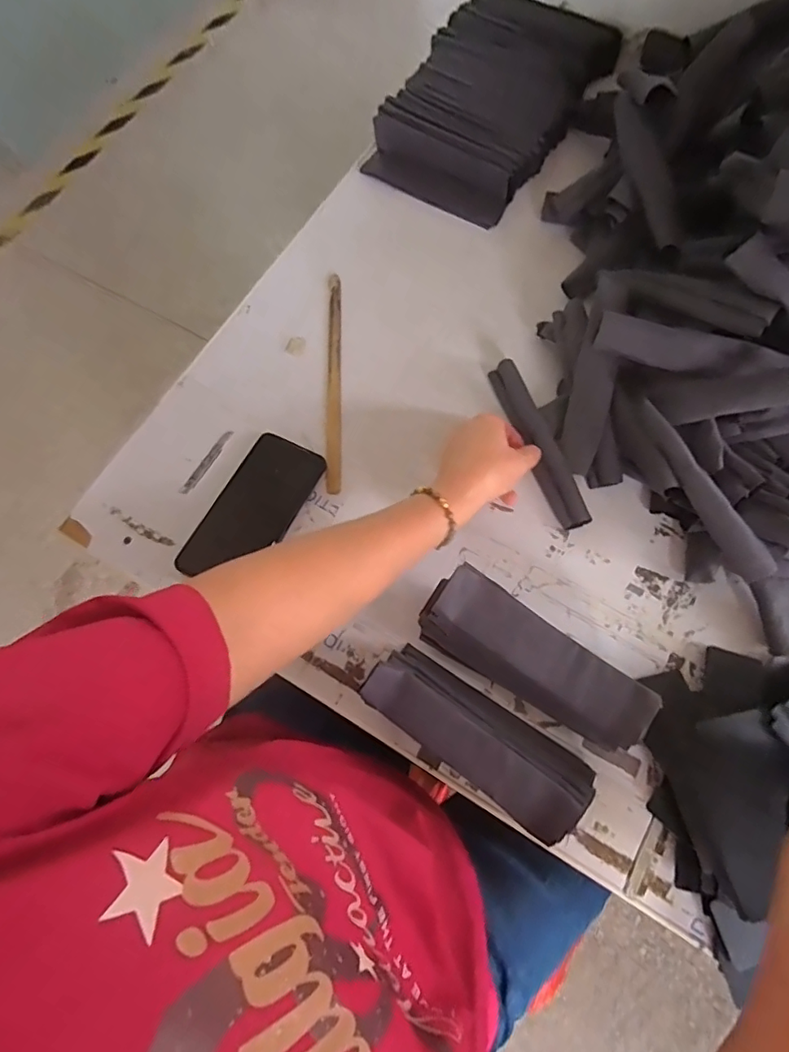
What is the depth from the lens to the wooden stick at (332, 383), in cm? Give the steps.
Opposite edges: (334, 273), (332, 495)
Real span across the line of sight ≈ 24.1 cm
Span in the image = √((334 - 332)² + (495 - 273)²) = 222 px
Focal length ≈ 540 px
Distance = focal length × real span / span in the image = 540 × 24.1 / 222 = 58.6 cm
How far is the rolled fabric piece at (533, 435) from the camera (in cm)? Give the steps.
Opposite edges: (499, 363), (578, 528)
Real span across the line of sight ≈ 18.6 cm
Span in the image = √((578 - 499)² + (528 - 363)²) = 183 px
Distance = focal length × real span / span in the image = 540 × 18.6 / 183 = 54.9 cm
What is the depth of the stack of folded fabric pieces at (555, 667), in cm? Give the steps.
Opposite edges: (433, 592), (646, 733)
Real span across the line of sight ≈ 21.6 cm
Span in the image = √((646 - 433)² + (733 - 592)²) = 255 px
Distance = focal length × real span / span in the image = 540 × 21.6 / 255 = 45.7 cm
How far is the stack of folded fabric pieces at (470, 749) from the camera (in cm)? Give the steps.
Opposite edges: (373, 668), (582, 816)
Real span across the line of sight ≈ 20.9 cm
Span in the image = √((582 - 373)² + (816 - 668)²) = 256 px
Distance = focal length × real span / span in the image = 540 × 20.9 / 256 = 44.1 cm
